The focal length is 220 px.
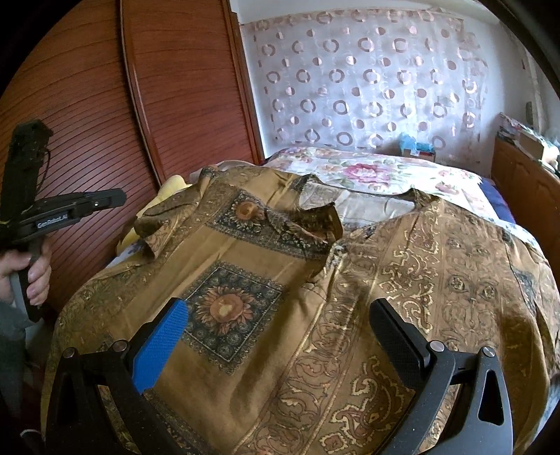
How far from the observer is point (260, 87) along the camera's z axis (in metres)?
1.752

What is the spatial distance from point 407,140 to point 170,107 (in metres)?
1.714

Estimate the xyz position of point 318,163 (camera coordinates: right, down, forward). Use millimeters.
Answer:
(225, -430, 1193)

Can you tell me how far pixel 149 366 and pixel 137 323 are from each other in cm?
20.4

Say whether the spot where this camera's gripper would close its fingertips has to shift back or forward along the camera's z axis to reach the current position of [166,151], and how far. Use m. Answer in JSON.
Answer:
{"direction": "forward", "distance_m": 0.615}

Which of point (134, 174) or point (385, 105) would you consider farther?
point (385, 105)

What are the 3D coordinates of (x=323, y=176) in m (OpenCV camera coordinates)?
(0.226, -0.314, 1.058)

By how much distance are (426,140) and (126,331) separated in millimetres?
2109

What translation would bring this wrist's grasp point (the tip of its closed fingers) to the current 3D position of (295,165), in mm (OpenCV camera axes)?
(89, -445, 1045)

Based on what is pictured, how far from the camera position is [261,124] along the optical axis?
202.8cm

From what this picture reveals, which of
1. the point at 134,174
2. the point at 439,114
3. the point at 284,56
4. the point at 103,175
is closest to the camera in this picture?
the point at 103,175

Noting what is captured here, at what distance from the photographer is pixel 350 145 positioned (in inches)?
70.50

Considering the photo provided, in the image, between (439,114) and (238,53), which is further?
(439,114)

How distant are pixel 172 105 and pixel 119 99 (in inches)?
9.62

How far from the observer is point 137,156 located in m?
0.656

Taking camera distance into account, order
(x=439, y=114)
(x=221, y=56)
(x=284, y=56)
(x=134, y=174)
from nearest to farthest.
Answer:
1. (x=134, y=174)
2. (x=221, y=56)
3. (x=439, y=114)
4. (x=284, y=56)

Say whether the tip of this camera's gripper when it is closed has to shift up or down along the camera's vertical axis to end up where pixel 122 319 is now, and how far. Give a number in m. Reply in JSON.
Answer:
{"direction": "down", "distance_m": 0.070}

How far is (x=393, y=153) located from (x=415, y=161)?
63.2 cm

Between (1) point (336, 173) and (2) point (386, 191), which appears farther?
(1) point (336, 173)

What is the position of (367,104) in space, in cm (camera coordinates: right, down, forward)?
(74.7, -113.9, 148.1)

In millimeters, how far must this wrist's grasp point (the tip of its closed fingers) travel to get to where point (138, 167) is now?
828

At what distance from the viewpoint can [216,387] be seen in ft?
0.491

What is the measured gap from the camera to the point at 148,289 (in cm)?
25.4

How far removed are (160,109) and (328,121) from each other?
4.994ft

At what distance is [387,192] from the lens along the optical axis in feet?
2.827

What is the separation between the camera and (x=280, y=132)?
2007mm

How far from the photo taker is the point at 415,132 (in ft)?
4.662
